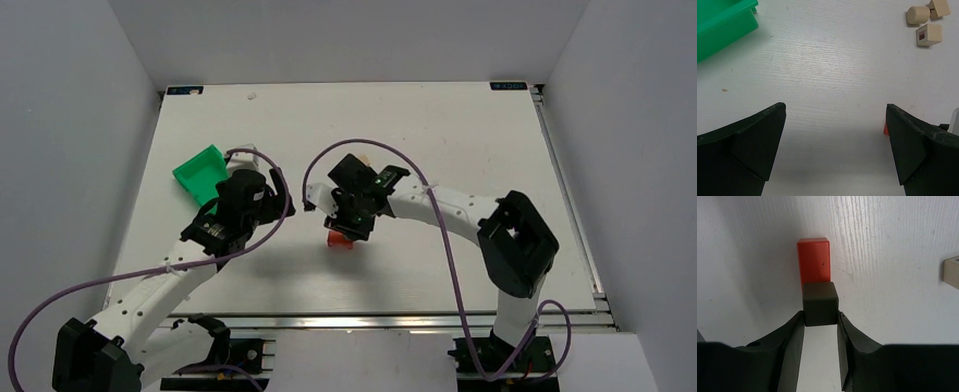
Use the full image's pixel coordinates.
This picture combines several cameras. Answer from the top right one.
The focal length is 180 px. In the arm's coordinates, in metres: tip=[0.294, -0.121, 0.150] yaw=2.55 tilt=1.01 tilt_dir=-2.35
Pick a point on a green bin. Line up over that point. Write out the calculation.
Green bin: pixel (720, 16)
Going straight down, the gripper lands at: (814, 106)
Offset right in the picture ≈ -0.109 m
Offset up in the picture ≈ 0.093 m
Picture right, in the arm's axes = (cos(yaw), sin(yaw)) = (cos(2.55), sin(2.55)) = (-0.830, 0.558)
Picture up, in the arm's axes = (-sin(yaw), cos(yaw)) = (-0.558, -0.830)
Move = offset right × picture right + offset up × picture up = -0.109 × (-0.830, 0.558) + 0.093 × (-0.558, -0.830) = (0.039, -0.138) m
New position = tip + move = (0.294, -0.121) + (0.039, -0.138) = (0.333, -0.259) m
Distance to move = √(0.039² + (-0.138)²) = 0.143 m
Lined up before the move (within 0.02 m)? 0.143 ≥ 0.02, so no
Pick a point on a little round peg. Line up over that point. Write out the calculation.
Little round peg: pixel (918, 14)
Going straight down, the gripper lands at: (814, 106)
Offset right in the picture ≈ 0.167 m
Offset up in the picture ≈ 0.153 m
Picture right, in the arm's axes = (cos(yaw), sin(yaw)) = (cos(2.55), sin(2.55)) = (-0.830, 0.558)
Picture up, in the arm's axes = (-sin(yaw), cos(yaw)) = (-0.558, -0.830)
Move = offset right × picture right + offset up × picture up = 0.167 × (-0.830, 0.558) + 0.153 × (-0.558, -0.830) = (-0.224, -0.034) m
New position = tip + move = (0.294, -0.121) + (-0.224, -0.034) = (0.070, -0.155) m
Distance to move = √((-0.224)² + (-0.034)²) = 0.227 m
Lined up before the move (within 0.02 m)? 0.227 ≥ 0.02, so no
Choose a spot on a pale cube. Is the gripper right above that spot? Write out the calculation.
Pale cube: pixel (939, 7)
Going straight down, the gripper lands at: (814, 106)
Offset right in the picture ≈ 0.219 m
Offset up in the picture ≈ 0.177 m
Picture right, in the arm's axes = (cos(yaw), sin(yaw)) = (cos(2.55), sin(2.55)) = (-0.830, 0.558)
Picture up, in the arm's axes = (-sin(yaw), cos(yaw)) = (-0.558, -0.830)
Move = offset right × picture right + offset up × picture up = 0.219 × (-0.830, 0.558) + 0.177 × (-0.558, -0.830) = (-0.281, -0.025) m
New position = tip + move = (0.294, -0.121) + (-0.281, -0.025) = (0.013, -0.146) m
Distance to move = √((-0.281)² + (-0.025)²) = 0.282 m
Lined up (within 0.02 m)? 0.282 ≥ 0.02, so no
